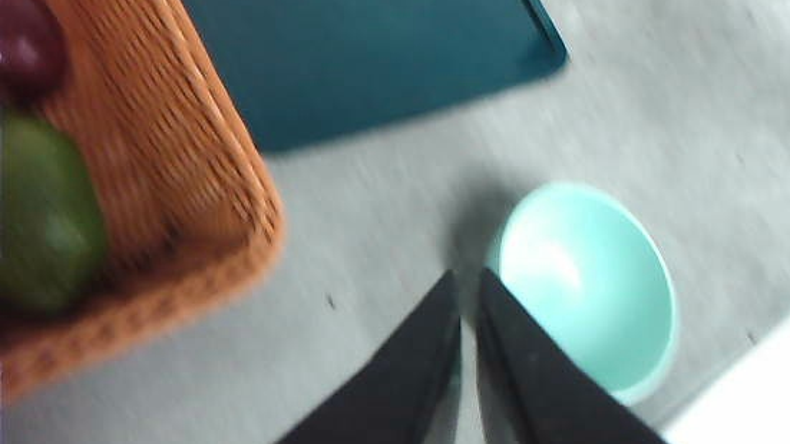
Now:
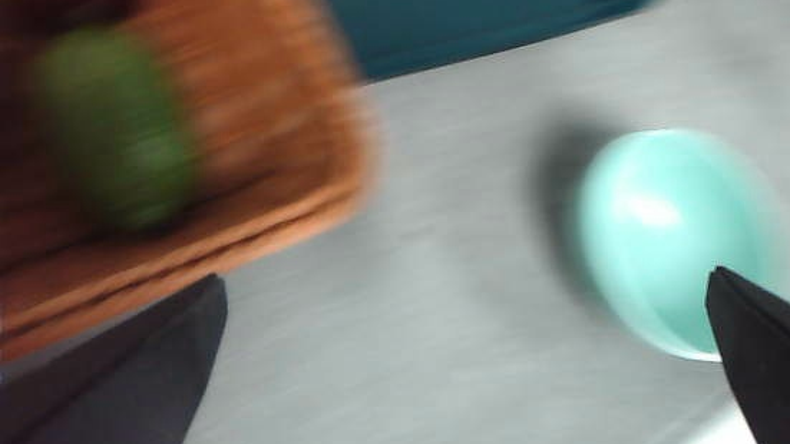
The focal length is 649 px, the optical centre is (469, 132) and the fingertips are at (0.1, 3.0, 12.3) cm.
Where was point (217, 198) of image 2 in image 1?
[122, 274]
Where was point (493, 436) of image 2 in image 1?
out of view
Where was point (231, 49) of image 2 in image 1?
[146, 129]
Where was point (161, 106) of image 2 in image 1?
[79, 186]
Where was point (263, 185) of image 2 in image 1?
[171, 260]
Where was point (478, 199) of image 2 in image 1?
[395, 262]
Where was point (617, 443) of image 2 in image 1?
out of view
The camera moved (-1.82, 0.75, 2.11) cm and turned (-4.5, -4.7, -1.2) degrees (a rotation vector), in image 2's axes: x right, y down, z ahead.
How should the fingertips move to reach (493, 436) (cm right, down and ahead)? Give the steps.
Same point in image 1: out of view, so can't triangulate
Estimated depth ≈ 31.8 cm
Right of the camera = (x − centre x) × depth ÷ focal length = (493 − 469) × 31.8 ÷ 649 = 1.2 cm
Down from the camera = (y − centre y) × depth ÷ focal length = (436 − 132) × 31.8 ÷ 649 = 14.9 cm
From the fingertips = (right, down, depth) − fingertips = (1.2, 14.9, 31.8) − (0.1, 3.0, 12.3) = (1.1, 11.9, 19.5) cm
If I closed now, would that point be between the fingertips? no
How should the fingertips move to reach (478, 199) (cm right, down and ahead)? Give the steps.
Same point in image 1: (395, 262)
Lens distortion: small
Without the rotation = (395, 262) rotated by (4.5, 4.7, 1.2) degrees = (447, 208)
Shift in x = 447 − 478 = -31 px
Pixels from centre = 447 − 469 = -22 px
Depth = (focal length × move right − pixels from centre × move ahead) ÷ shift = (649 × (-1.82) − (-22) × 2.11) ÷ (-31) = (-1181.18 − (-46.42)) ÷ (-31) = -1134.76 ÷ (-31) = 36.6 cm
Right of the camera = (x − centre x) × depth ÷ focal length = (478 − 469) × 36.6 ÷ 649 = 0.5 cm
Down from the camera = (y − centre y) × depth ÷ focal length = (199 − 132) × 36.6 ÷ 649 = 3.8 cm
From the fingertips = (right, down, depth) − fingertips = (0.5, 3.8, 36.6) − (0.1, 3.0, 12.3) = (0.4, 0.8, 24.3) cm
If I closed now, would that point be between the fingertips? no
